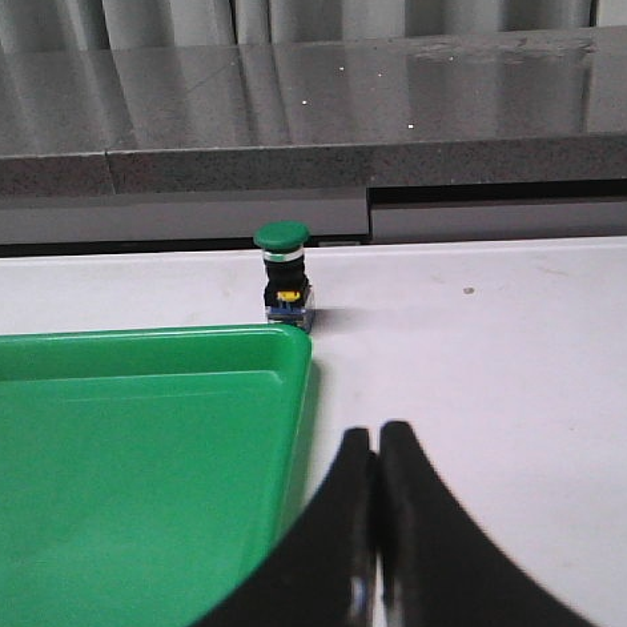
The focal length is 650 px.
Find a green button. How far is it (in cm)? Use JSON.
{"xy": [286, 234], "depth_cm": 45.1}
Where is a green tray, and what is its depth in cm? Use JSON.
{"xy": [120, 458], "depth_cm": 37.3}
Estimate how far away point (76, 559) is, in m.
0.314
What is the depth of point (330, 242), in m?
0.622
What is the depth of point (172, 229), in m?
0.620
